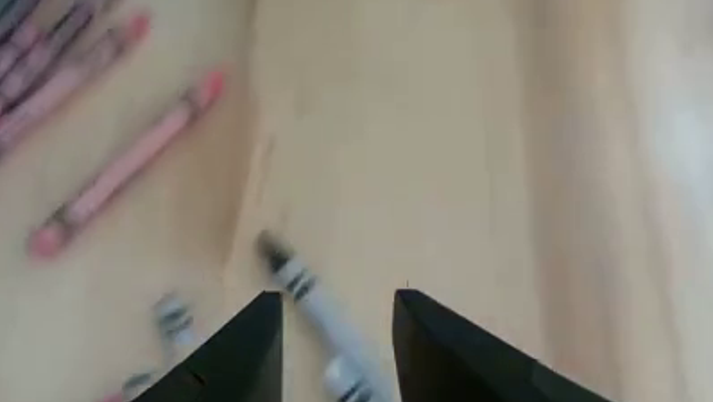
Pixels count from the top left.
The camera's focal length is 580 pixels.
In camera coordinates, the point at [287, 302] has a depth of 18.7 cm.
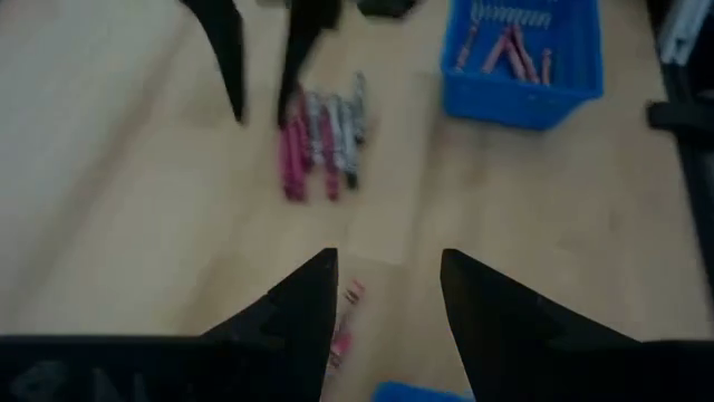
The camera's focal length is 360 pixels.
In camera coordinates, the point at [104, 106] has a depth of 33.2 cm.
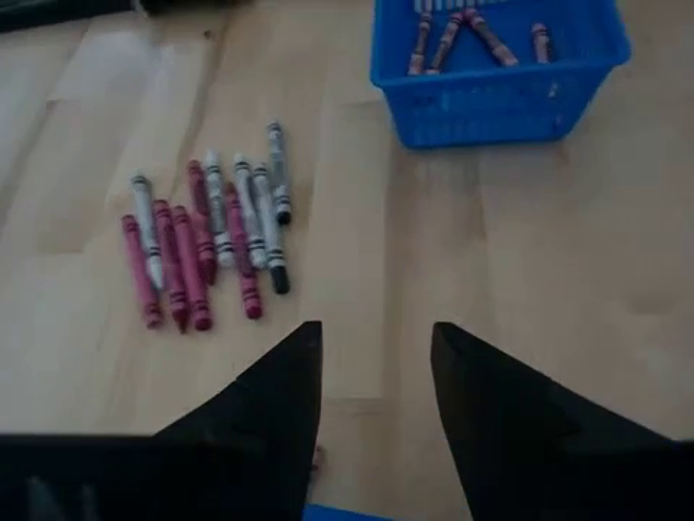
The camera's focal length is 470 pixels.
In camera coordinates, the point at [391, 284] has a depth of 22.9 cm.
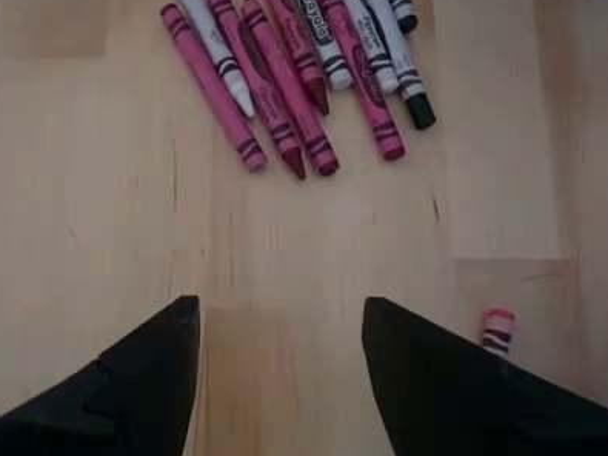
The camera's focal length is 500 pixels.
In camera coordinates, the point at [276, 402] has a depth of 17.7 cm.
